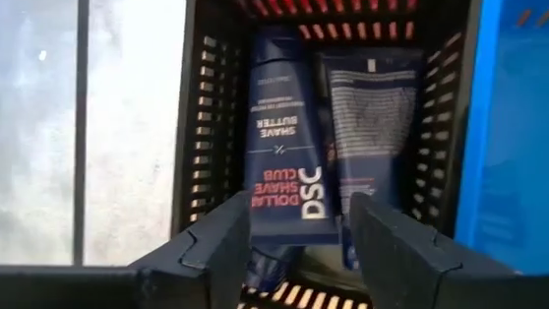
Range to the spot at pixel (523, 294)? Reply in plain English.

The spot at pixel (523, 294) lies at roughly 4.1 centimetres from the camera.

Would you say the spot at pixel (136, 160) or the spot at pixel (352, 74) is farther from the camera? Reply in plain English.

Of the spot at pixel (136, 160) and the spot at pixel (352, 74), the camera is farther from the spot at pixel (136, 160).

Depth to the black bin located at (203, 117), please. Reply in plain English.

From where the picture was taken, the black bin located at (203, 117) is about 14.8 centimetres away.

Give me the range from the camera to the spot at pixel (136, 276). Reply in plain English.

The spot at pixel (136, 276) has a depth from the camera of 3.5 centimetres.

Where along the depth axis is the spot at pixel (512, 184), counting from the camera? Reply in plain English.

Seen from the camera, the spot at pixel (512, 184) lies at a depth of 13.8 centimetres.

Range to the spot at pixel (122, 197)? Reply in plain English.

The distance between the lens and the spot at pixel (122, 197) is 132.6 centimetres.

